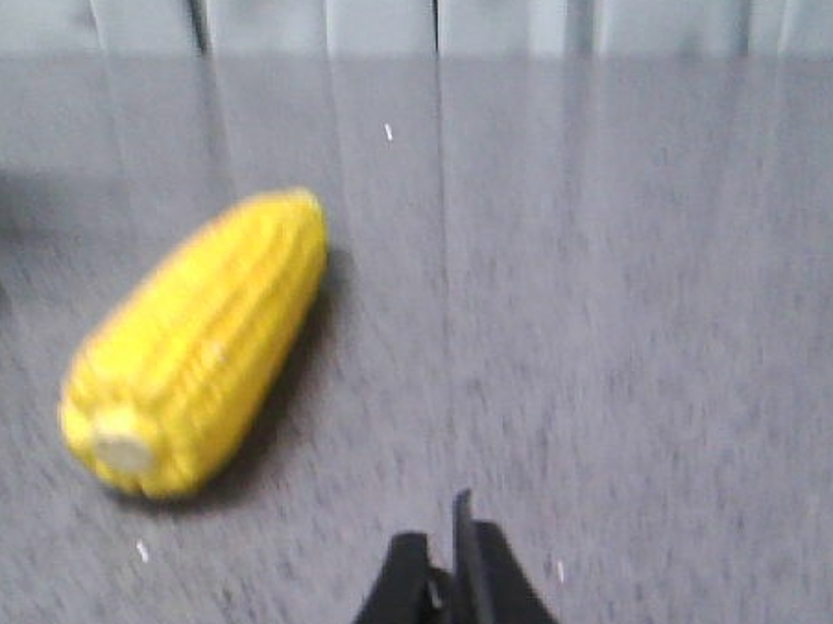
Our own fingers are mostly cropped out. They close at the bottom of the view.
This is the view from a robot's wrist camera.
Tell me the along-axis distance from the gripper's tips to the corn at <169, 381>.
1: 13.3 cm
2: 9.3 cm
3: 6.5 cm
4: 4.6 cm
1
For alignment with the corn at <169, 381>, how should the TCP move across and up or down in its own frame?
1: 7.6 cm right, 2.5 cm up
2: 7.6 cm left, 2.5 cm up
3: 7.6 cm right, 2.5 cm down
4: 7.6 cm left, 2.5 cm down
4
